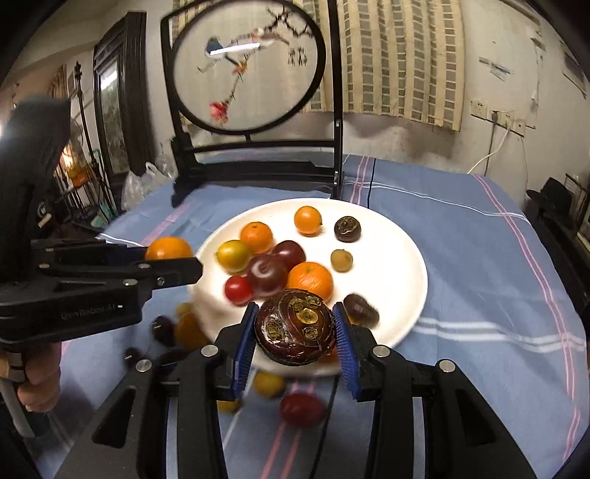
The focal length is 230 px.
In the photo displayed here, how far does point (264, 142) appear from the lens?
381mm

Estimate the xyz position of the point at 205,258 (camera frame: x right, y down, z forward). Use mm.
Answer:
(-107, 10, 252)

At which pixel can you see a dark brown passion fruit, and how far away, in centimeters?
(295, 332), 10.1 centimeters

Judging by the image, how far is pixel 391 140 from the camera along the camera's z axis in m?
0.89

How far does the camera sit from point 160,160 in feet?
4.35

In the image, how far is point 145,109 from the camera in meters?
1.07

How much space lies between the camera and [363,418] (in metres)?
0.14

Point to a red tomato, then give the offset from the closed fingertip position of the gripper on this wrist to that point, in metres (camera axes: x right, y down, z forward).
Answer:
[301,409], offset (0.002, 0.075, 0.001)

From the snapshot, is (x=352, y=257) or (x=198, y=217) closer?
(x=352, y=257)

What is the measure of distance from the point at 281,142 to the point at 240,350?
37.5cm

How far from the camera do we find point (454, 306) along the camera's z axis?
7.93 inches

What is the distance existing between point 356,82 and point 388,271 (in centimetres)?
84.4

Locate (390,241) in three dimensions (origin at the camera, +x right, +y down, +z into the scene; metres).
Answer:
(0.118, -0.011, 0.267)

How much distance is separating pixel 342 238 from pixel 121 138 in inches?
64.81

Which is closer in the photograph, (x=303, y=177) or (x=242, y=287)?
(x=242, y=287)

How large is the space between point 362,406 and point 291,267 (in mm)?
150

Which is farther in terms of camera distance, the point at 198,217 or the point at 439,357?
the point at 198,217

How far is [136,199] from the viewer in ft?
3.24

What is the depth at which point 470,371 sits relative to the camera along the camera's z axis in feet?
0.47
